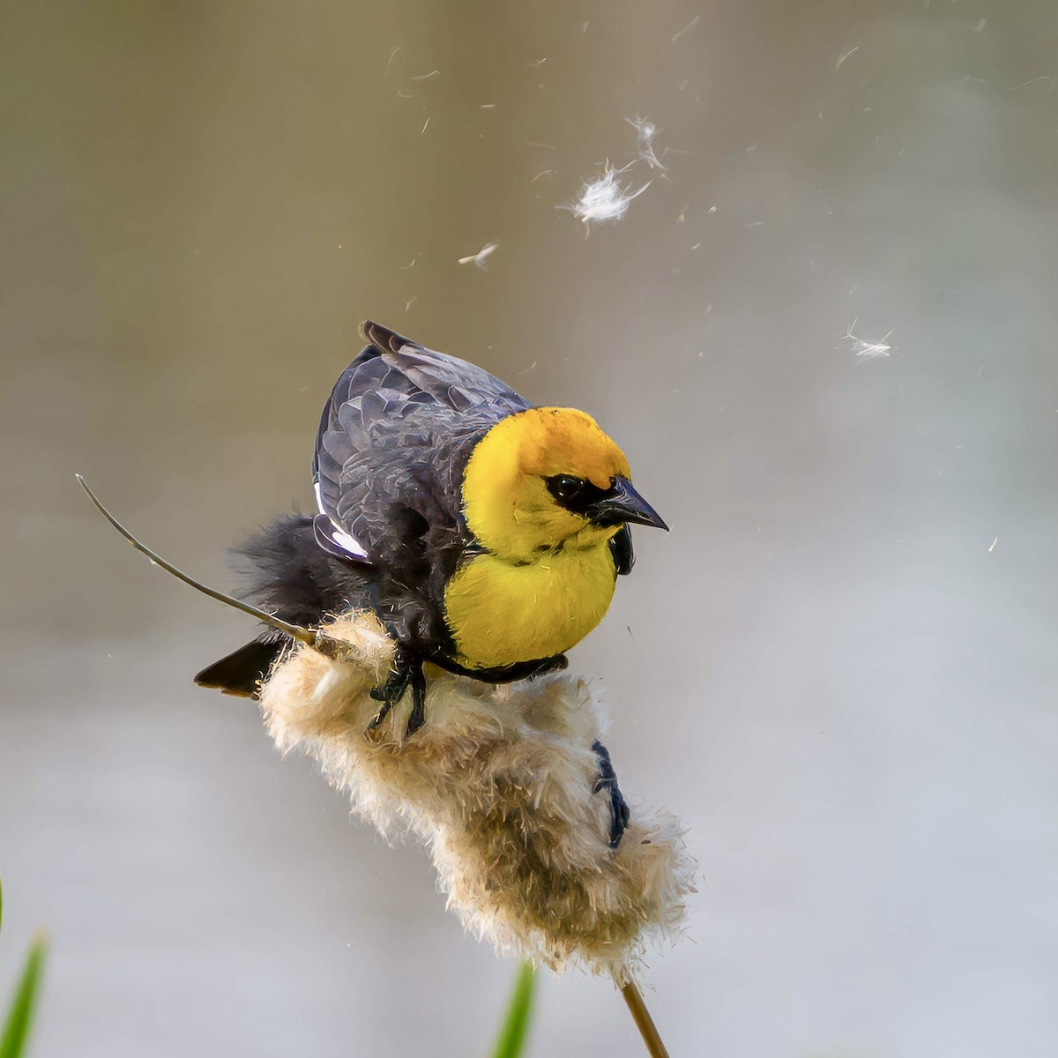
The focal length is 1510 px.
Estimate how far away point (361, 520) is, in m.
0.402
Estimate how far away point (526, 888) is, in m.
0.374
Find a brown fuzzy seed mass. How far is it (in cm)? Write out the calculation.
Position in the image: (493, 800)
Edge pixels: (290, 651), (677, 935)
Apparent size = √((677 - 290)² + (935 - 651)²) = 480 px
Actual size ≈ 11.9 cm
Depth = focal length · actual size / apparent size = 1510 · 11.9 / 480 = 37.4 cm
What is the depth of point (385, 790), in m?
0.380
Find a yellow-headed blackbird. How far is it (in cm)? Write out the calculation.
Position in the image: (450, 525)
Edge pixels: (250, 560), (636, 492)
Apparent size = √((636 - 250)² + (560 - 492)²) = 392 px
Actual size ≈ 10.1 cm
Depth = focal length · actual size / apparent size = 1510 · 10.1 / 392 = 38.9 cm
